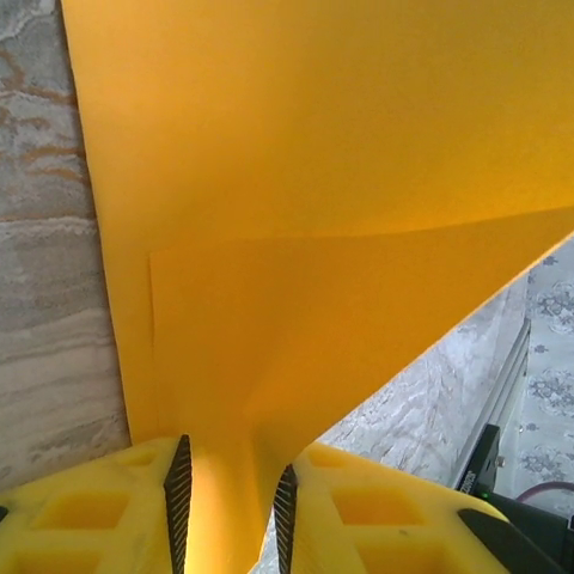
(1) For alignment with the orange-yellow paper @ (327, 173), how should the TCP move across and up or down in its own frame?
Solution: 1.9 cm right, then 5.2 cm up
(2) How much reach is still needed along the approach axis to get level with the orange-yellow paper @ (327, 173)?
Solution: About 2.3 cm
